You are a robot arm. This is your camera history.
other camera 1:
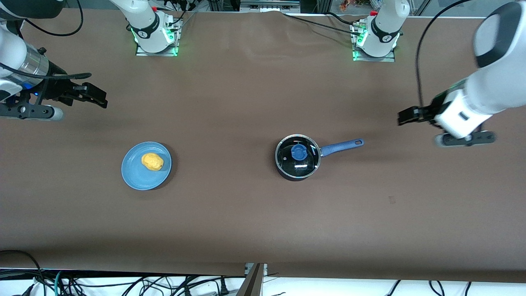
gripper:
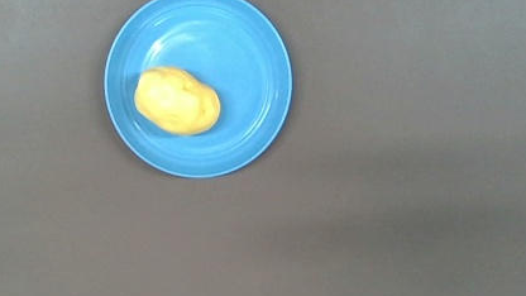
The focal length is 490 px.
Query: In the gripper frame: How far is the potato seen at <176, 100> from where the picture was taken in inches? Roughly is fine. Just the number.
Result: 19
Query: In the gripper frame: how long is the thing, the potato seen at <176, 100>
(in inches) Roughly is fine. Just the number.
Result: 3
